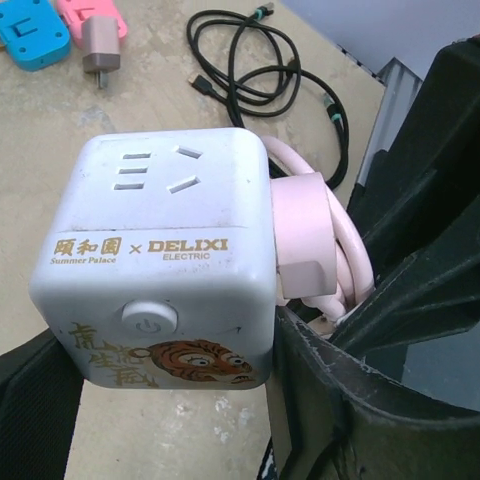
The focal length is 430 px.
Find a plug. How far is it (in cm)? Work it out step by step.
Location: (101, 60)
Endpoints: (85, 52), (119, 51)
Size in pixels = sqrt((119 - 85)**2 + (52 - 51)**2) = 34 px
Actual size ~ 3.1 cm
Distance from the camera = focal length * actual size / size in pixels = 430 * 3.1 / 34 = 39.2 cm
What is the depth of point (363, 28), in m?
0.628
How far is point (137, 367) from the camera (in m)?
0.114
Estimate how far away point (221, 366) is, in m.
0.113
